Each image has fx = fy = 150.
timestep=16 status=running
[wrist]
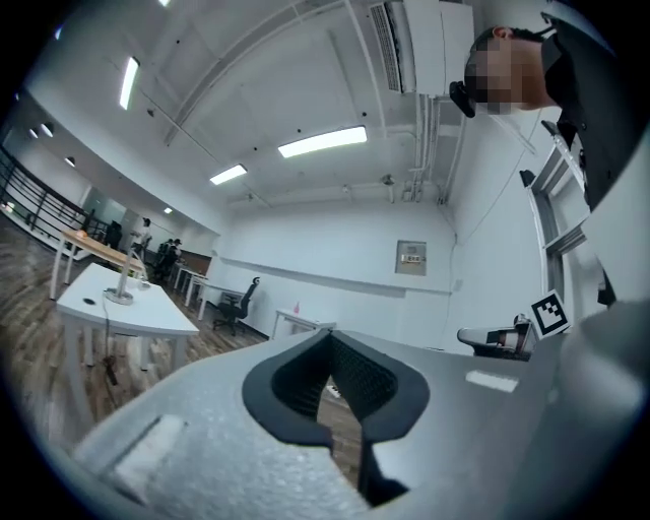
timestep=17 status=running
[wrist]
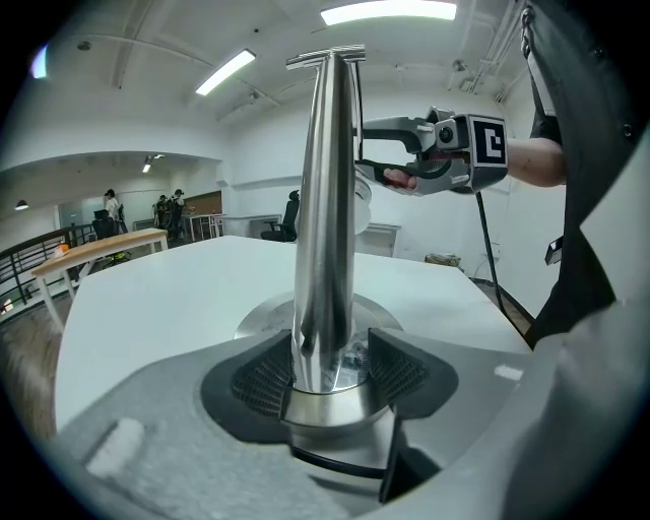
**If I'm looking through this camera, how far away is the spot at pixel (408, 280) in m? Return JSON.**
{"result_m": 0.29}

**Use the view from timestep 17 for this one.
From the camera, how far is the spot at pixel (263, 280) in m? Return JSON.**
{"result_m": 0.28}

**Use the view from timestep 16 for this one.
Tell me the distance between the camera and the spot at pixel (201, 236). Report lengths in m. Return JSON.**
{"result_m": 4.85}

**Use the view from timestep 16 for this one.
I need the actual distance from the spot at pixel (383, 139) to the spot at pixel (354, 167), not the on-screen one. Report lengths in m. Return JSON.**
{"result_m": 0.68}

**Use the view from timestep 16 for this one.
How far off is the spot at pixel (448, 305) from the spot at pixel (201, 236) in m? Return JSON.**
{"result_m": 7.31}

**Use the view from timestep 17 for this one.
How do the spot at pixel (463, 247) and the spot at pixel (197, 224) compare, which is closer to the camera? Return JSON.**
{"result": "spot at pixel (463, 247)"}

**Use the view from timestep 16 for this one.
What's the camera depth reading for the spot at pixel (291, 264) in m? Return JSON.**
{"result_m": 2.93}

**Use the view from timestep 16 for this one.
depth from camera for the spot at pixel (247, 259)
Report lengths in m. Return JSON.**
{"result_m": 3.49}

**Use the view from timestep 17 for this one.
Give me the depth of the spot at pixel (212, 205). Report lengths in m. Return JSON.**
{"result_m": 3.66}

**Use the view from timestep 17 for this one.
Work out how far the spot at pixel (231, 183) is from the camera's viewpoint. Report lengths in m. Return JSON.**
{"result_m": 3.20}

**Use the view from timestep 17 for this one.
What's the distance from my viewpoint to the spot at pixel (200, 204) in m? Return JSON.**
{"result_m": 3.88}

